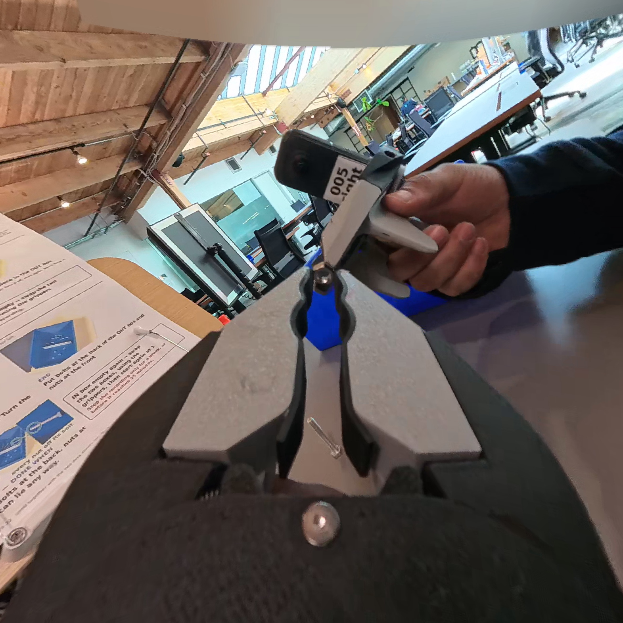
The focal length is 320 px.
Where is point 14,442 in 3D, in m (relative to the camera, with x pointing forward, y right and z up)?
(0.313, -0.271, -0.119)

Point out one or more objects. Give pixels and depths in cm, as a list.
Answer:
- blue box (326, 326): 44.7 cm
- loose bolt (324, 437): 29.1 cm
- small silver bolt (322, 278): 14.0 cm
- instruction sheet (26, 353): 36.1 cm

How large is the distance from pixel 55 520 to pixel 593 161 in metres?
0.34

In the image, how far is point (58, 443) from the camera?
1.047 ft

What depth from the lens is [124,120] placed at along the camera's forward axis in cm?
432.2

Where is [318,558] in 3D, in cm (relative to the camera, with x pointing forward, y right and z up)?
(4.8, 0.1, -3.5)

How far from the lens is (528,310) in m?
0.27

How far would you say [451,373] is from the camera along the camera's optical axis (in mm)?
81

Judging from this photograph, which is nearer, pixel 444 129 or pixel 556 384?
pixel 556 384

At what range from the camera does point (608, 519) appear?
141mm

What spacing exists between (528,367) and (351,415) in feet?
0.71

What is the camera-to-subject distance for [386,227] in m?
0.17

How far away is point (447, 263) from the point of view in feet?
0.70

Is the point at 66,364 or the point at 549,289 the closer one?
the point at 549,289

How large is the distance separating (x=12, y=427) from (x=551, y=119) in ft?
14.83

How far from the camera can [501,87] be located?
7.162ft

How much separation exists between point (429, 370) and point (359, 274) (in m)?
0.12

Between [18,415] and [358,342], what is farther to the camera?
[18,415]
